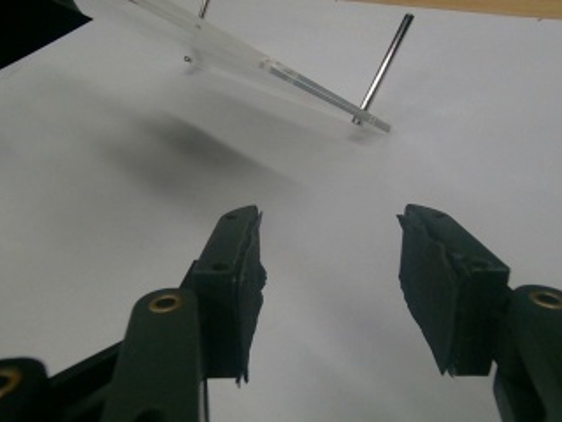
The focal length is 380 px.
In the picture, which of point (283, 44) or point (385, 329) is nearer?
point (385, 329)

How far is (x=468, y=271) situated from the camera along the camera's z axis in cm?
7.0

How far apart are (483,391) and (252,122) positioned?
0.223 metres

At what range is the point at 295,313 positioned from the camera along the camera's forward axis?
17.3cm

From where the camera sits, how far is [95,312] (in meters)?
0.204

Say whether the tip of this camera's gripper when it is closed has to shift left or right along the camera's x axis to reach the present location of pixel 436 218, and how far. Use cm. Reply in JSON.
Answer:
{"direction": "right", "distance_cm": 2.5}

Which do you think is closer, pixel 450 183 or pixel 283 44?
pixel 450 183

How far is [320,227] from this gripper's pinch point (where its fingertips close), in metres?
0.091

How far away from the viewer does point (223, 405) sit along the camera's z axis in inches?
6.06

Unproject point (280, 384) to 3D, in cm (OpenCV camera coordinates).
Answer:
(0.0, 7.0, 15.4)

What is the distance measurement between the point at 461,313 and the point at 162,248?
0.596 feet

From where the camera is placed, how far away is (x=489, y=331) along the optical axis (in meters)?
0.072

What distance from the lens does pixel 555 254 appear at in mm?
158

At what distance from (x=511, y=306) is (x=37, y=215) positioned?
0.301 meters

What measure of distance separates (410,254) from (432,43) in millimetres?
260

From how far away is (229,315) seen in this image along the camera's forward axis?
0.072 metres

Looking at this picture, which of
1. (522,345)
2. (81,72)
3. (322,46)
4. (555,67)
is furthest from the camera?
(81,72)

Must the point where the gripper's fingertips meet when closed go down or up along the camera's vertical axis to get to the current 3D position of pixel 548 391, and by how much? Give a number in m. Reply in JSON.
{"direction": "down", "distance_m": 0.017}

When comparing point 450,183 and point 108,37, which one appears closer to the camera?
point 450,183

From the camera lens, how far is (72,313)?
20.7cm

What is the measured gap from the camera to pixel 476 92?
0.242 metres

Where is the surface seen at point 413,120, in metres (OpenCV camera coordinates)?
(0.085, -0.058, 0.240)

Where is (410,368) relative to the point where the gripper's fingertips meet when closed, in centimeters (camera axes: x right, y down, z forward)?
(3.6, 5.2, 3.3)

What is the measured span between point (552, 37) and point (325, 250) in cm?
23.0

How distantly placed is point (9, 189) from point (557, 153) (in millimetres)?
381

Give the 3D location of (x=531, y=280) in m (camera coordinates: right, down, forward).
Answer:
(0.104, 0.029, 0.154)

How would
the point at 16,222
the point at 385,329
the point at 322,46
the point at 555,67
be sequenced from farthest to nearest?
the point at 322,46 → the point at 16,222 → the point at 555,67 → the point at 385,329
